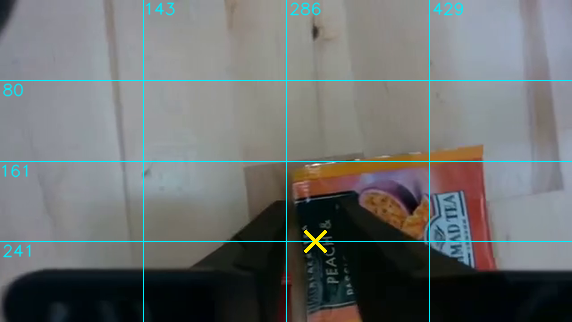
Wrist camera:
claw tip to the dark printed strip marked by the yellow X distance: 2 centimeters
